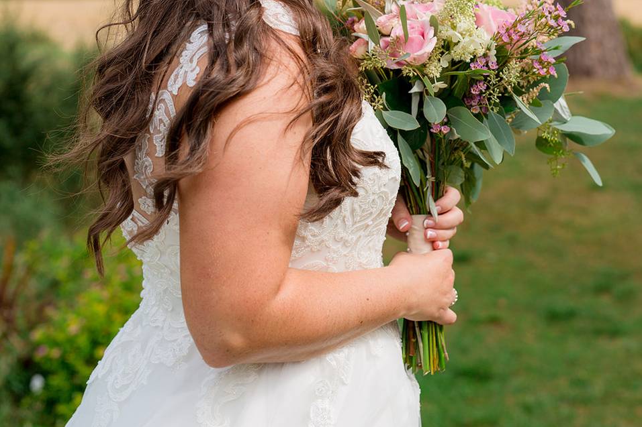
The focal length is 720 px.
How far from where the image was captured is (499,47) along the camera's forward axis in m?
1.79

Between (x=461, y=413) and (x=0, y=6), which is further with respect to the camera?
(x=0, y=6)

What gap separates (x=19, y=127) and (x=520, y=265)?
4.93 meters

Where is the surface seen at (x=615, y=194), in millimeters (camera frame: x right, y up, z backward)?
(3276, 217, -8013)

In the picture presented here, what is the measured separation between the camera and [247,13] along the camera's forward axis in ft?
4.87

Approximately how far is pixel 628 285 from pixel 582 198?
2317 mm

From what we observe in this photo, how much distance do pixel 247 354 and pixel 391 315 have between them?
1.25 ft

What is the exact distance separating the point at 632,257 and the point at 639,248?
252 mm

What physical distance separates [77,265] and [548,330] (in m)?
3.39

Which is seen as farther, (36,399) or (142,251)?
(36,399)

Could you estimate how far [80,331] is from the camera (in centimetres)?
376

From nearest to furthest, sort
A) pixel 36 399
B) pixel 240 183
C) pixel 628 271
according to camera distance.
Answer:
pixel 240 183 → pixel 36 399 → pixel 628 271

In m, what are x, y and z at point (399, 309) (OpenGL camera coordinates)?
(0.18, -0.23, -1.69)

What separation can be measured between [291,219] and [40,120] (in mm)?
6125

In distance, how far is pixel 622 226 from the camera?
23.7 ft

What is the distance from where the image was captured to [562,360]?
4.93 meters

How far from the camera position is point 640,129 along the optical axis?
392 inches

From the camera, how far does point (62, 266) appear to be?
181 inches

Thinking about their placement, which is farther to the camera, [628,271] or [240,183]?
[628,271]

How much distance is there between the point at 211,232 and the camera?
1353mm

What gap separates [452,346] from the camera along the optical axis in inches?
204

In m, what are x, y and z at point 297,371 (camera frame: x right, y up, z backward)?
(-0.05, -0.37, -1.68)

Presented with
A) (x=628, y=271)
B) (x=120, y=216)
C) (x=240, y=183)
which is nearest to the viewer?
(x=240, y=183)
